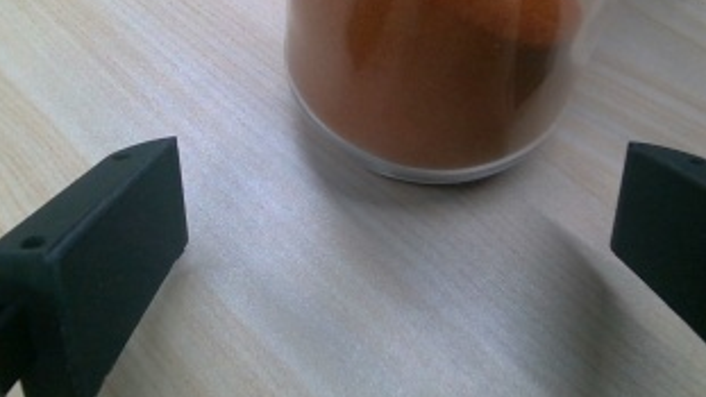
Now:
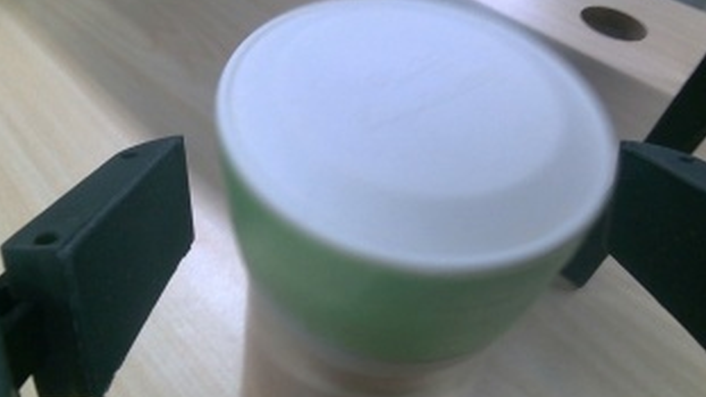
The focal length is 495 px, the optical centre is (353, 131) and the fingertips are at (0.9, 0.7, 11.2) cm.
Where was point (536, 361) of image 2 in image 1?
[657, 57]
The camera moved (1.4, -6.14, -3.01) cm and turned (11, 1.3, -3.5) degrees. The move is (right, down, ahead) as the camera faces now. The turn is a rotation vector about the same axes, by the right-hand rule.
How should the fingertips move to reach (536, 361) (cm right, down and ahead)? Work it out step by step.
In image 1: (657, 57)
Lens distortion: small
Without the rotation = (657, 57) rotated by (-11, -1.3, 3.5) degrees = (641, 171)
Parallax in y = 171 - 361 = -190 px
Pixels from centre = 171 - 131 = 40 px
Depth = (focal length * move down - pixels from centre * move ahead) / parallax = (495 * (-6.14) - 40 * (-3.01)) / (-190) = (-3039.3 - (-120.4)) / (-190) = -2918.9 / (-190) = 15.4 cm
Right of the camera: about 5.8 cm
Down from the camera: about 7.3 cm
From the fingertips = (right, down, depth) - fingertips = (5.8, 7.3, 15.4) - (0.9, 0.7, 11.2) = (4.9, 6.6, 4.2) cm
Between the fingers? no
